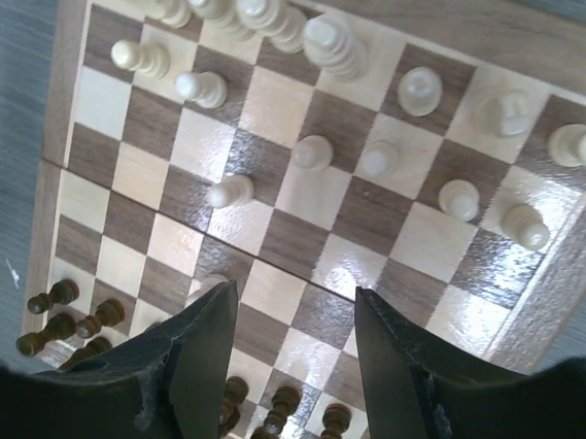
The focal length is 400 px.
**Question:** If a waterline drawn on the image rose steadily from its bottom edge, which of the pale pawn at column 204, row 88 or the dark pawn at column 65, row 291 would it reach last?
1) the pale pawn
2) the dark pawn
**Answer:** 1)

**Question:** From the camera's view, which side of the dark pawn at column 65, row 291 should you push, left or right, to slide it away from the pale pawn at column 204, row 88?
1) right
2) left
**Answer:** 1)

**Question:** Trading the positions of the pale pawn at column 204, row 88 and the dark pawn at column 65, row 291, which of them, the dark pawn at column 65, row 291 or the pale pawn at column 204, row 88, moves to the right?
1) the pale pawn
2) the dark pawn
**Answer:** 2)

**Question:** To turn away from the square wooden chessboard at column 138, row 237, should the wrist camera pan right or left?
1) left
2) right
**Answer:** 2)

